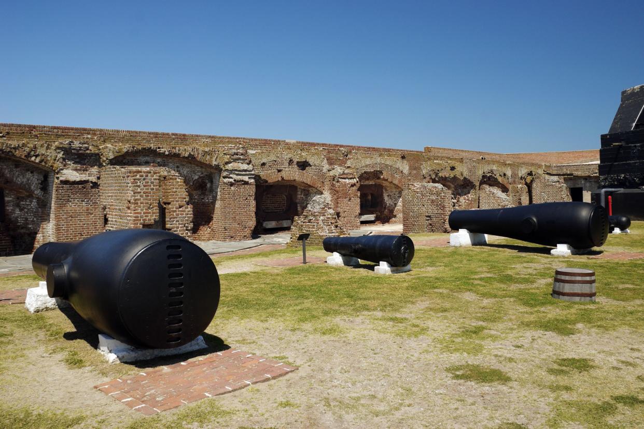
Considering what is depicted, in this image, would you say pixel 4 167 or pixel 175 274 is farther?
pixel 4 167

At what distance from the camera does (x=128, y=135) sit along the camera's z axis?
14.0 metres

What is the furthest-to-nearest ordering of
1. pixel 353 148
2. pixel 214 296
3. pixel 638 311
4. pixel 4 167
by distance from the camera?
pixel 353 148, pixel 4 167, pixel 638 311, pixel 214 296

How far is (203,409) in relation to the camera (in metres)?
3.30

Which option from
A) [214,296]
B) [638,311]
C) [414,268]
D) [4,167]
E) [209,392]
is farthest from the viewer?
[4,167]

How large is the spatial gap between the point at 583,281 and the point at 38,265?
21.3 feet

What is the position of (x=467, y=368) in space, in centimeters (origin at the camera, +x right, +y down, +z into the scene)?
(117, 123, 404)

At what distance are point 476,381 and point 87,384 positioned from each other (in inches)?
116

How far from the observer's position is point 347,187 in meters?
19.4

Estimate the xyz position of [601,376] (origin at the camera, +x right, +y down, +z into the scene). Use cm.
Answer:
(211, 123, 381)

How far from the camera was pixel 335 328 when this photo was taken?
5.36 meters

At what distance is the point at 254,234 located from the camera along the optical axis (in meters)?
17.7

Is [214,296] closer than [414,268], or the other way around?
[214,296]

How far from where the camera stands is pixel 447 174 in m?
22.9

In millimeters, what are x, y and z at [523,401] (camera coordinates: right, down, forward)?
(1355, 1254, 3385)

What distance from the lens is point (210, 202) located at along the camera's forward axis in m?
15.9

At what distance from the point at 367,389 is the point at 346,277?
15.6ft

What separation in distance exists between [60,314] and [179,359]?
2.72 metres

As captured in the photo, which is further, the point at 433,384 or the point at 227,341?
the point at 227,341

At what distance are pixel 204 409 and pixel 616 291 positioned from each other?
5.92 m

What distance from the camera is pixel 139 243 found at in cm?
408

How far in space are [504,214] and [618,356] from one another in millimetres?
6970

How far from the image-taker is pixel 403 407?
333 centimetres
